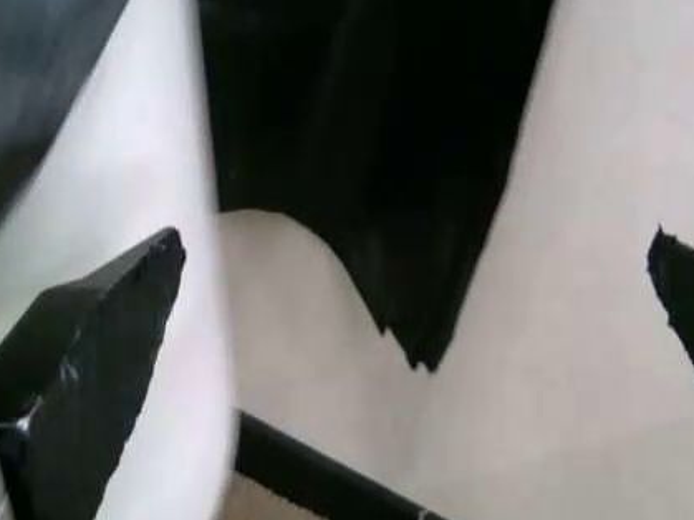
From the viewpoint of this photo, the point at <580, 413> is 432 millimeters away.
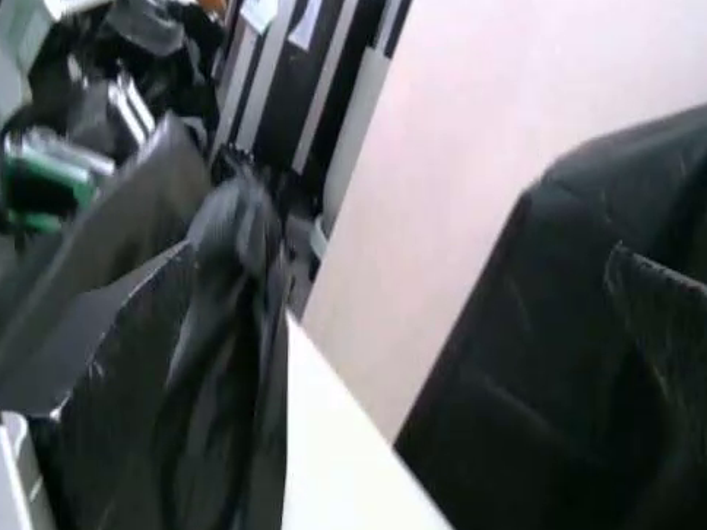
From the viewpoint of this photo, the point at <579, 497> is 355 millimeters away.
